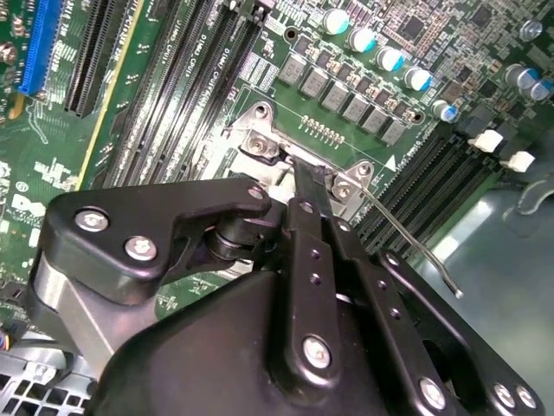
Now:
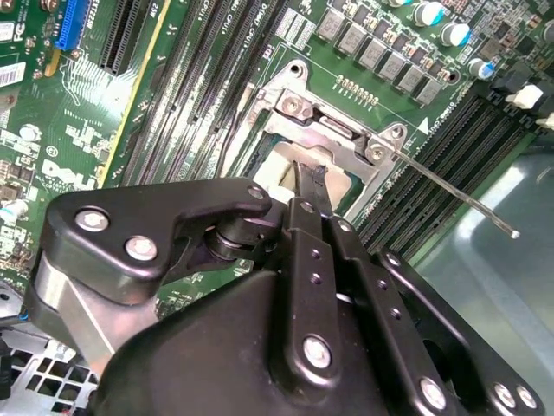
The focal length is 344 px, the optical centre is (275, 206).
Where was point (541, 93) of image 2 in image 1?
[501, 138]
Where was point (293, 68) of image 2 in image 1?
[258, 109]
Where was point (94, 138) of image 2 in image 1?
[64, 174]
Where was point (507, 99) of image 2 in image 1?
[469, 141]
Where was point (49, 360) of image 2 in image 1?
[27, 383]
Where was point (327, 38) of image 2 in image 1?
[289, 82]
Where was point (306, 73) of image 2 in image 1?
[271, 113]
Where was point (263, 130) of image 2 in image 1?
[229, 169]
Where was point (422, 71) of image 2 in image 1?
[386, 113]
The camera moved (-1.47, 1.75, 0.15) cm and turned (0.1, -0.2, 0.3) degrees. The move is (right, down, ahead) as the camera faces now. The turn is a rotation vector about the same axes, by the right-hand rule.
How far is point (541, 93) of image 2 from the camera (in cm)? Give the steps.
Match in image 1: (501, 138)
Lens distortion: small
Without the rotation = (501, 138) rotated by (-0.1, 0.2, -0.3) degrees = (502, 137)
Parallax in y = 137 - 93 = 44 px
Pixels from centre = 137 - 206 = -69 px
Depth = (focal length * move down - pixels from centre * move ahead) / parallax = (344 * 1.75 - (-69) * 0.15) / 44 = (602 - (-10.35)) / 44 = 612.35 / 44 = 13.9 cm
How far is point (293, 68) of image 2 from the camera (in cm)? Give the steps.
Match in image 1: (258, 109)
Lens distortion: small
Without the rotation = (258, 109) rotated by (-0.1, 0.2, -0.3) degrees = (259, 110)
Parallax in y = 110 - 68 = 42 px
Pixels from centre = 110 - 206 = -96 px
Depth = (focal length * move down - pixels from centre * move ahead) / parallax = (344 * 1.75 - (-96) * 0.15) / 42 = (602 - (-14.4)) / 42 = 616.4 / 42 = 14.7 cm
